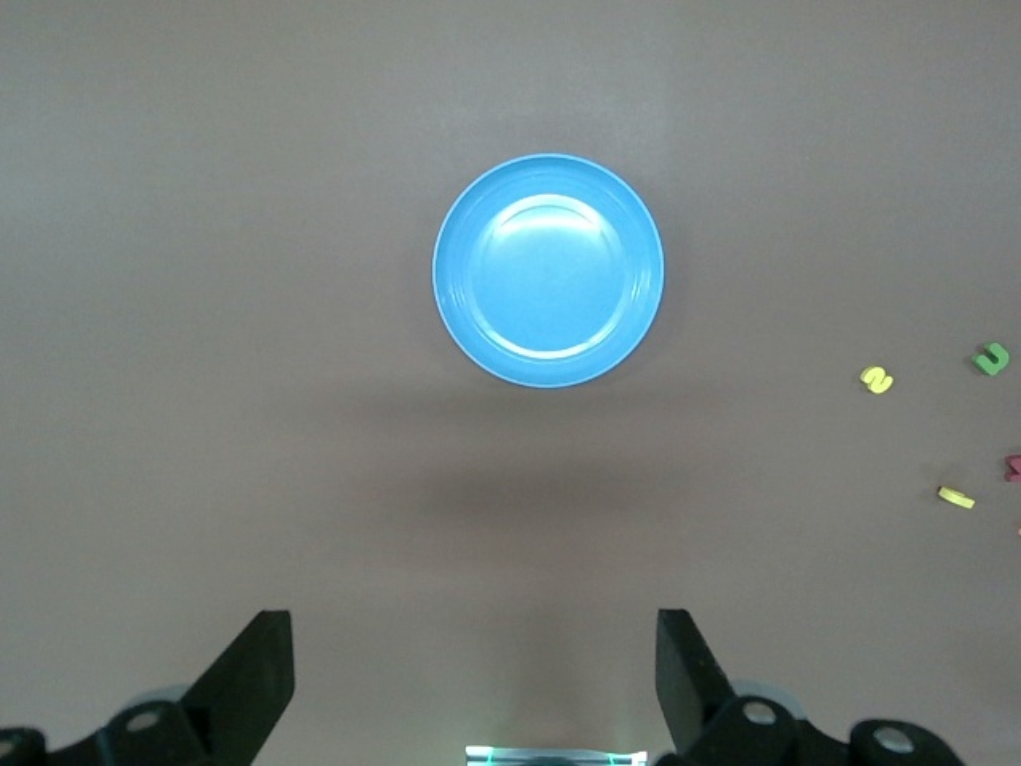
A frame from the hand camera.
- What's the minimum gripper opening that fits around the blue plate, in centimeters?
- 19.6 centimetres
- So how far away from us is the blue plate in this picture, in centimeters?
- 54.4 centimetres
